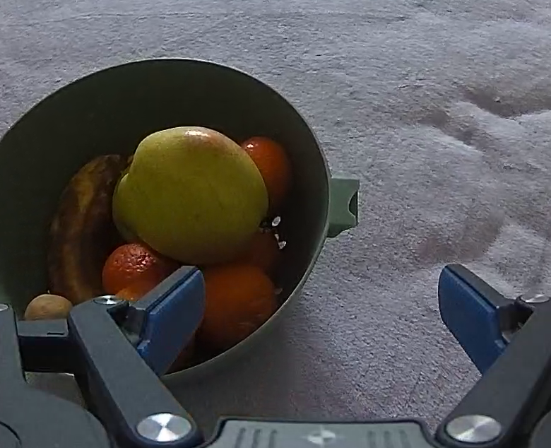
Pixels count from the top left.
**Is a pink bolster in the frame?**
nope

**Where in the image do you see the fruit-filled green plastic bowl, and how far from the camera (in mm)?**
(34, 130), 296 millimetres

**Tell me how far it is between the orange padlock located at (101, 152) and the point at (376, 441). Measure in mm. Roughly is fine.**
I can't see the orange padlock here.

